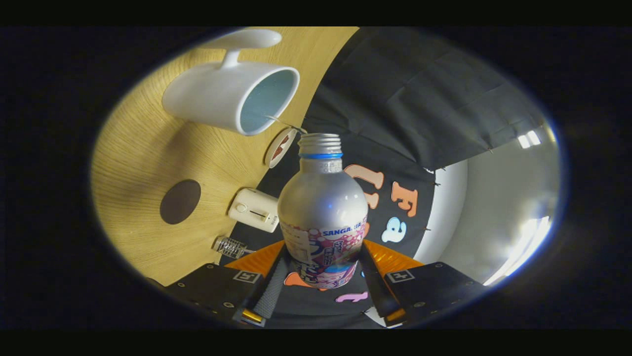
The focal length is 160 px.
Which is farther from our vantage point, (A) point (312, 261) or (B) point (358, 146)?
(B) point (358, 146)

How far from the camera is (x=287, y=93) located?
0.114 meters

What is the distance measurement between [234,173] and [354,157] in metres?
0.721

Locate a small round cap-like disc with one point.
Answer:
[280, 147]

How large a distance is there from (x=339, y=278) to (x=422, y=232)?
3.867 feet

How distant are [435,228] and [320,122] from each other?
1.521m

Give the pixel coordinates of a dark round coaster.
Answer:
(180,201)

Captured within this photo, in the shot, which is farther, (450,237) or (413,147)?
(450,237)

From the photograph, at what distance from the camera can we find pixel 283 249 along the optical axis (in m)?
0.123

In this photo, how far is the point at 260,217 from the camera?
48.5 cm

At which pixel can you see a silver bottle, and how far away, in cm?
(322,207), 9.3 cm

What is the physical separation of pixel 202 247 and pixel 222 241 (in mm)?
137

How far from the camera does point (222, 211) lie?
0.425 metres

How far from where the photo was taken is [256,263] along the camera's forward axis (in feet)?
0.317

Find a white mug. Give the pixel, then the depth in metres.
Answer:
(232, 97), 0.073 metres

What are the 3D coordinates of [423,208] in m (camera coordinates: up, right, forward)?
(-0.202, 0.763, 1.012)

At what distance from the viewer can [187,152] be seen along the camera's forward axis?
0.149 metres

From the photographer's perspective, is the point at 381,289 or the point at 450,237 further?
the point at 450,237

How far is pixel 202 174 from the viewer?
216 mm

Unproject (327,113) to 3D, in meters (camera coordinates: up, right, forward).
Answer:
(0.469, 0.039, 0.855)

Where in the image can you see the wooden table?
(143, 158)

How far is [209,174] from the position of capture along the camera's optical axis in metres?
0.242
